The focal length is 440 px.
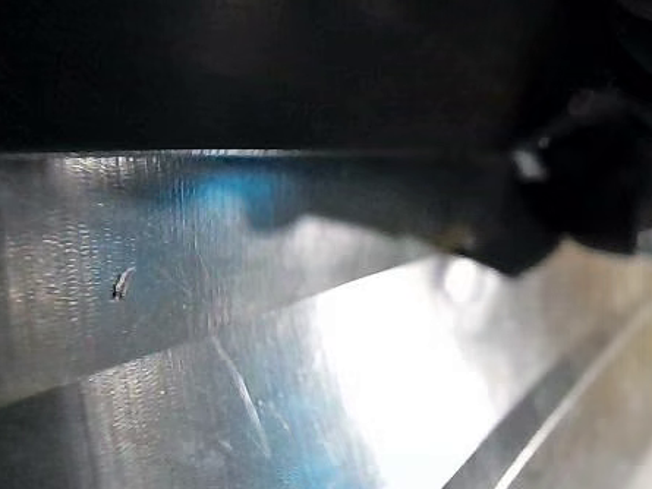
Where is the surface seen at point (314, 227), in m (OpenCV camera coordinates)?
(-0.002, -0.003, 0.073)

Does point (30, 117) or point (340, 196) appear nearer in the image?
point (30, 117)

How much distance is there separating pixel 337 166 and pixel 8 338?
0.161 feet

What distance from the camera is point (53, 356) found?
52 mm

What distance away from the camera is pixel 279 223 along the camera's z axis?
0.07 meters

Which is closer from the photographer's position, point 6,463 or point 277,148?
point 6,463

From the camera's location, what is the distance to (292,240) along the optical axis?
2.77 inches

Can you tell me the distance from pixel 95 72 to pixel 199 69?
0.01 metres

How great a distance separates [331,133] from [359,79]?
0.033ft

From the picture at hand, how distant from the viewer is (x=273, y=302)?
2.66 inches

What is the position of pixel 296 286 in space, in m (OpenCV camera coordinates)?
(-0.004, 0.007, 0.070)

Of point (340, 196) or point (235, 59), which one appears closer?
point (235, 59)

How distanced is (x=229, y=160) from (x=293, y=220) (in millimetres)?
13

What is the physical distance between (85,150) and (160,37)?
17 millimetres

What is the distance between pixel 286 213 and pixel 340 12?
0.094ft

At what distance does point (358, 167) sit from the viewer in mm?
79

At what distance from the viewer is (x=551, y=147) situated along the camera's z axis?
4.07 inches

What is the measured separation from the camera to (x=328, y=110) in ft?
0.22

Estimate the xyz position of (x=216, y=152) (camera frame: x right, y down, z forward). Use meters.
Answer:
(-0.015, -0.013, 0.066)

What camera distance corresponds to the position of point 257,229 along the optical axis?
67 mm

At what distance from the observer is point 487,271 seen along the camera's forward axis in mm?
95
